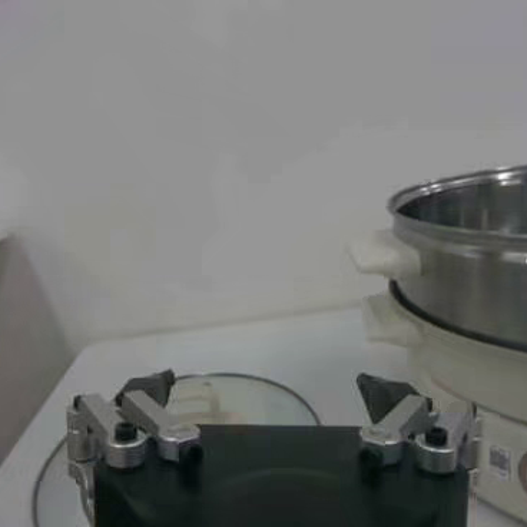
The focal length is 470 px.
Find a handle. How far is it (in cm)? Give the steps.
Location: (383, 257)
Opposite edges: (350, 254), (418, 254)
Size in pixels = 418 − 350 = 68 px
True size ≈ 5.2 cm
Distance = focal length × true size / size in pixels = 470 × 5.2 / 68 = 35.9 cm
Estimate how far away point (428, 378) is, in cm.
37.1
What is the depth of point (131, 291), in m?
0.74
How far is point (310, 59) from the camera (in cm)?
64.5
